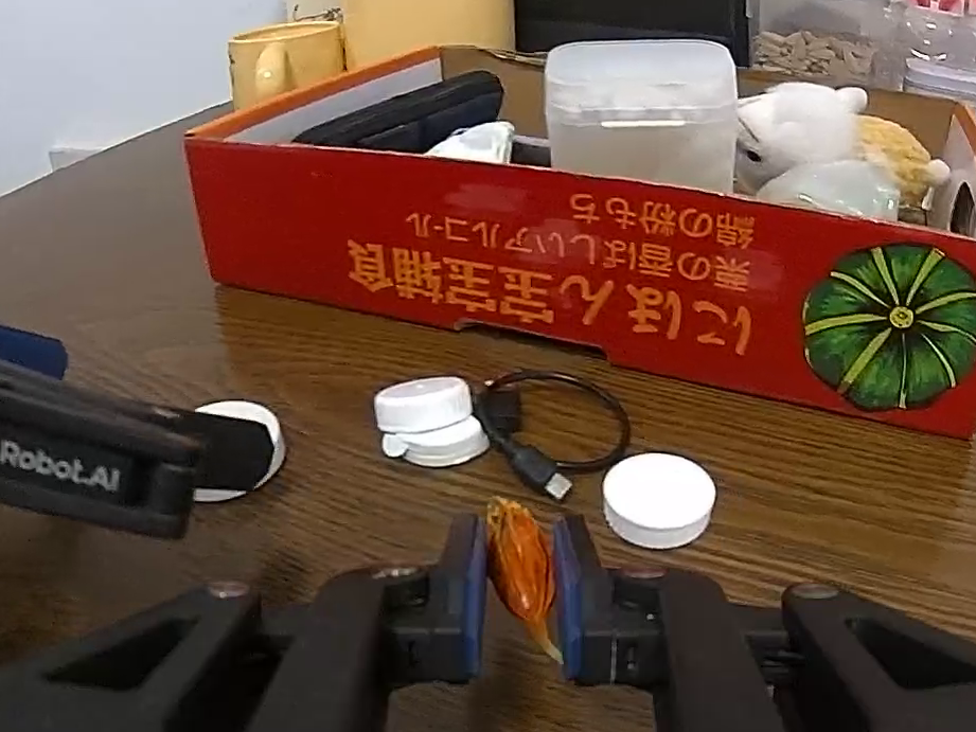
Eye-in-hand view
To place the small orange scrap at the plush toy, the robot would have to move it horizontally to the right in the image.
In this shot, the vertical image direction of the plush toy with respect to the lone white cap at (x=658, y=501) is up.
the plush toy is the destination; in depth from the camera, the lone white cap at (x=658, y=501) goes farther
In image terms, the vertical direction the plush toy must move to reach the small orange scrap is down.
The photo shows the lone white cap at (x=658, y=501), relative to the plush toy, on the left.
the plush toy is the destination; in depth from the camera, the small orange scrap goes farther
